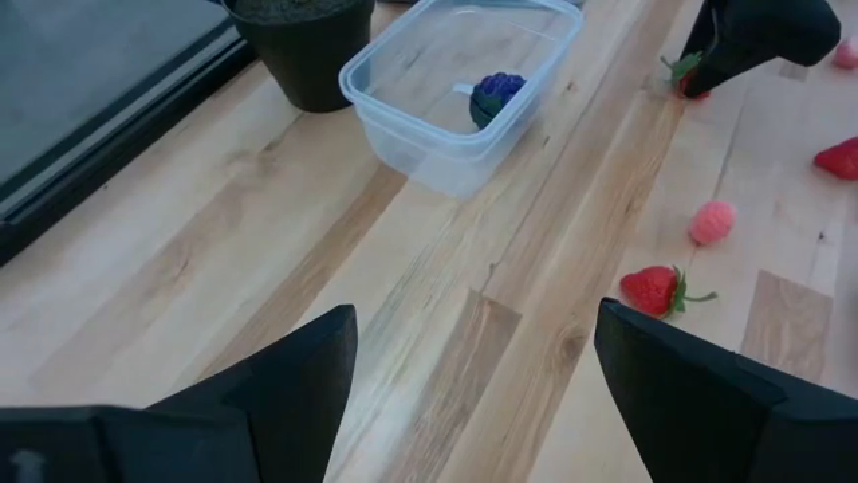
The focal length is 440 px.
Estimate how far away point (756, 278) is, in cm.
30.2
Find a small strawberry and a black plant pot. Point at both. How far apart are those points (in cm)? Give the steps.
Small strawberry: pixel (653, 287), depth ≈ 27.6 cm
Black plant pot: pixel (304, 48), depth ≈ 33.2 cm
Offset across the image ≈ 29.8 cm
Depth offset = 33.2 - 27.6 = 5.6 cm
Total distance = sqrt(offset across the image^2 + depth offset^2) = sqrt(29.8^2 + 5.6^2) = 30.3 cm
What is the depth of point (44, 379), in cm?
28.1
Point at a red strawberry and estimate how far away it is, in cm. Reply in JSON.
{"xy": [835, 160], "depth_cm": 33.9}
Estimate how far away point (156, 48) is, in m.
1.89
